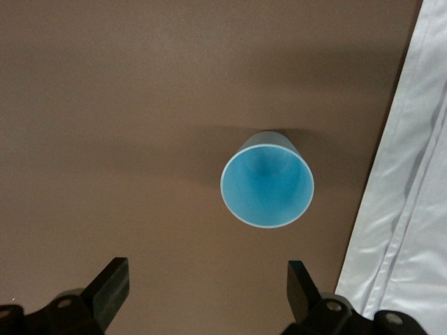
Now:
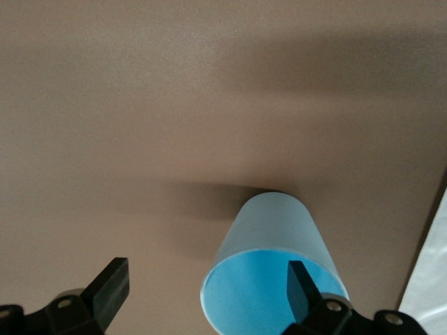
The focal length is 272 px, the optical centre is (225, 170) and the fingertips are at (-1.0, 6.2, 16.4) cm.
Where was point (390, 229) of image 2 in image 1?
[349, 158]
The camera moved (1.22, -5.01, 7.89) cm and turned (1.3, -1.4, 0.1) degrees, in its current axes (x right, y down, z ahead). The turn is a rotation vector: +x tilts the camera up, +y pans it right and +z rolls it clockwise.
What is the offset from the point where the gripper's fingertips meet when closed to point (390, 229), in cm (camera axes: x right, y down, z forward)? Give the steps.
Same point in image 1: (349, 158)
Lens distortion: small
Without the rotation = (349, 158) rotated by (-1.3, 1.4, -0.1) degrees = (357, 164)
Disparity in y = 164 − 229 = -65 px
Pixels from centre = 164 − 170 = -6 px
Depth = (focal length × move down − pixels from centre × move ahead) / disparity = (272 × (-5.01) − (-6) × 7.89) / (-65) = (-1362.72 − (-47.34)) / (-65) = -1315.38 / (-65) = 20.2 cm
Right of the camera = (x − centre x) × depth / focal length = (390 − 225) × 20.2 / 272 = 12.3 cm
Down from the camera = (y − centre y) × depth / focal length = (229 − 170) × 20.2 / 272 = 4.4 cm
Offset = (right, down, depth) − fingertips = (12.3, 4.4, 20.2) − (-1.0, 6.2, 16.4) = (13.3, -1.8, 3.8) cm
Between the fingers? no
